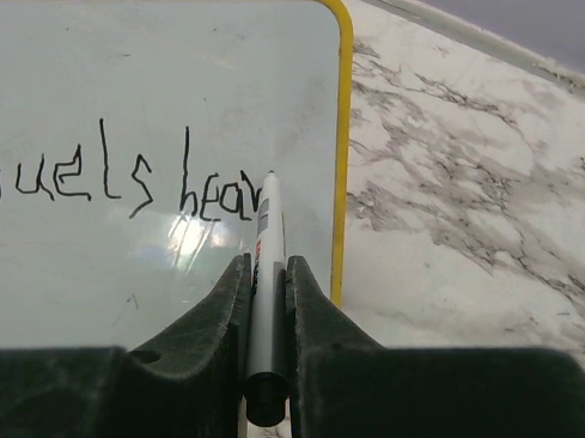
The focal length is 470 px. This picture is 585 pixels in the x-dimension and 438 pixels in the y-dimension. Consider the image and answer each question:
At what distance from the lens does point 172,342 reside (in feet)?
0.267

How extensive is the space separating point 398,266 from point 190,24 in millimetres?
217

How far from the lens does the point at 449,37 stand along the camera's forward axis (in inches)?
18.89

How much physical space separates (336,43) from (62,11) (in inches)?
4.75

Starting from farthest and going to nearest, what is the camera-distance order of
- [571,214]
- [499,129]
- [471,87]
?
[471,87]
[499,129]
[571,214]

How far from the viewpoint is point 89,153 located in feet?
0.733

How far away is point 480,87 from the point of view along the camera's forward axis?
1.436 feet

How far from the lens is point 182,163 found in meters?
0.226

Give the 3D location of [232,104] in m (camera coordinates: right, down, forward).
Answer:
(-0.028, -0.053, 0.216)

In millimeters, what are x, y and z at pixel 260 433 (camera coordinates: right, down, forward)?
(-19, 127, 280)

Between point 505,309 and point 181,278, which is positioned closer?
point 181,278

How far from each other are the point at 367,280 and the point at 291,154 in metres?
0.141

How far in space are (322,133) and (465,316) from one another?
0.178m

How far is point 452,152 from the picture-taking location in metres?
0.395

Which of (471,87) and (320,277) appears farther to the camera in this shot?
(471,87)

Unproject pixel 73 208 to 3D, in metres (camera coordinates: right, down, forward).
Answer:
(-0.109, -0.005, 0.233)

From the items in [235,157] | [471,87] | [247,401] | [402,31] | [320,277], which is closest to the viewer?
[247,401]

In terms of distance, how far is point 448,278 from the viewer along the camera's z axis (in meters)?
0.334

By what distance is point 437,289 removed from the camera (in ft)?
1.082

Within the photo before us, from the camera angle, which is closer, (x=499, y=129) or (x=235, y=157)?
(x=235, y=157)

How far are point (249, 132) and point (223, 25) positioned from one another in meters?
0.048

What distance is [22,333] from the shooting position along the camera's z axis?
25.8 cm

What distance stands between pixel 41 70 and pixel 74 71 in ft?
0.050
